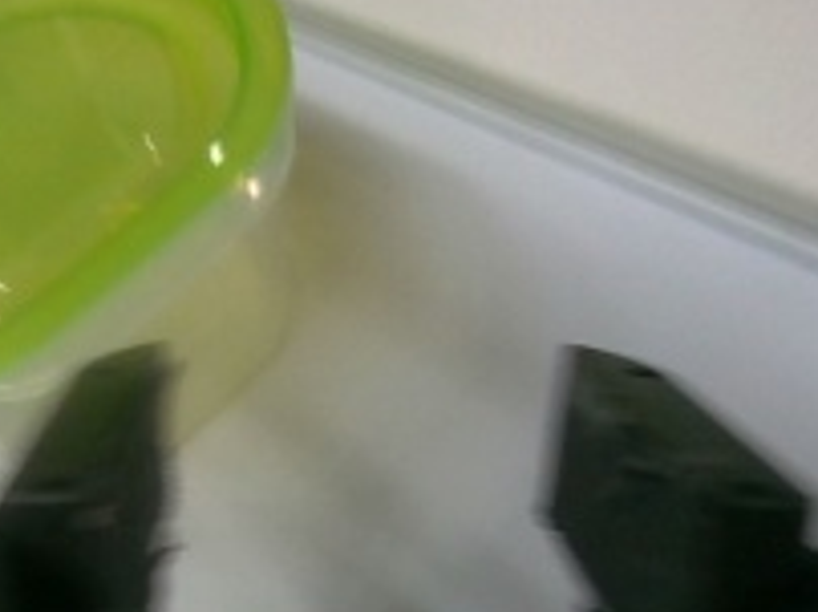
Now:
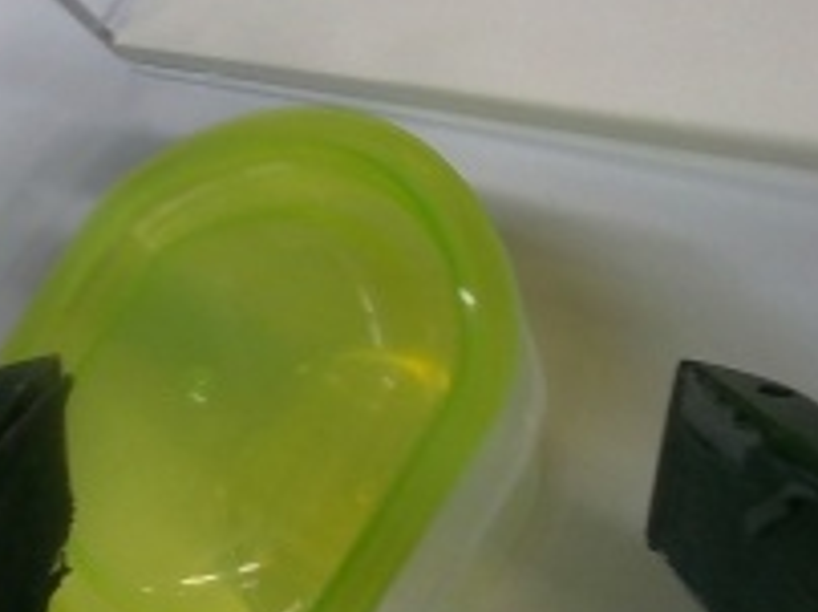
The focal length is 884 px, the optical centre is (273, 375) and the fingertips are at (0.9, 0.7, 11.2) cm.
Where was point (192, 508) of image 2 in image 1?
out of view
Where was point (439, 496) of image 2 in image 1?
[140, 256]
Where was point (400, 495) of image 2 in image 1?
[110, 246]
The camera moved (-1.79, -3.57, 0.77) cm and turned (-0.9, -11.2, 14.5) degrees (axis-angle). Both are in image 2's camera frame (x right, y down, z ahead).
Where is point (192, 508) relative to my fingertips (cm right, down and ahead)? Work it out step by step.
Same point in image 1: out of view, so can't triangulate
Depth by eye ~ 14.4 cm
Right of the camera = (x - centre x) * depth / focal length = (192 - 273) * 14.4 / 884 = -1.3 cm
Down from the camera = (y - centre y) * depth / focal length = (508 - 375) * 14.4 / 884 = 2.2 cm
From the fingertips = (right, down, depth) - fingertips = (-1.3, 2.2, 14.4) - (0.9, 0.7, 11.2) = (-2.2, 1.5, 3.2) cm
Between the fingers? no
